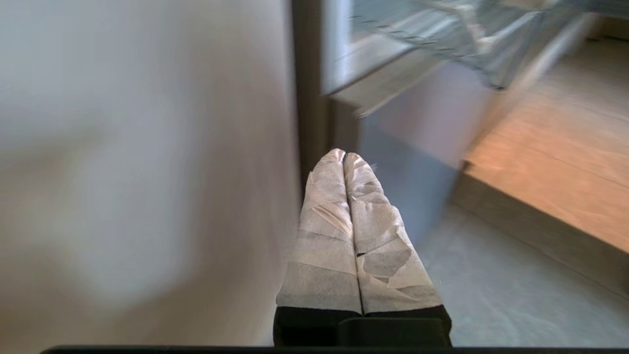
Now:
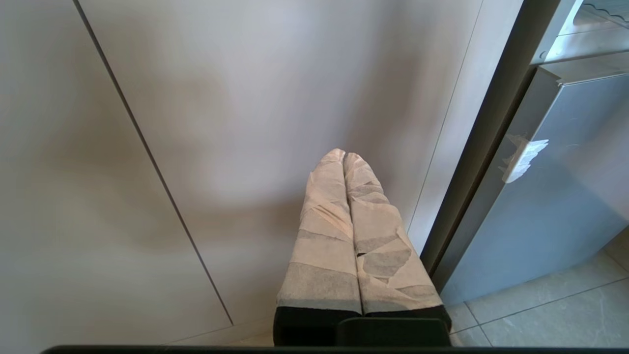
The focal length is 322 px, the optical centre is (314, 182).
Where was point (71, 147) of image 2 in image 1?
out of view
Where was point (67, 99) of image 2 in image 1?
out of view
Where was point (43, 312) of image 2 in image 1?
out of view
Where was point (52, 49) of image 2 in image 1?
out of view
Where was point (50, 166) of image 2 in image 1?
out of view
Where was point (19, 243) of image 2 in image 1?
out of view
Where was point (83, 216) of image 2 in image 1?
out of view
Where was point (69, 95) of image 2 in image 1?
out of view
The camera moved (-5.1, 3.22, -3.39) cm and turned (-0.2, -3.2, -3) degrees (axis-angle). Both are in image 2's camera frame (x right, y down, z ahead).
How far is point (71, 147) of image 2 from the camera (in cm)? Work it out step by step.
Same point in image 1: out of view, so can't triangulate
Estimated depth ≈ 37.8 cm
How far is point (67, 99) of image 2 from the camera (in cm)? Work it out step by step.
Same point in image 1: out of view, so can't triangulate
Estimated depth ≈ 34.0 cm
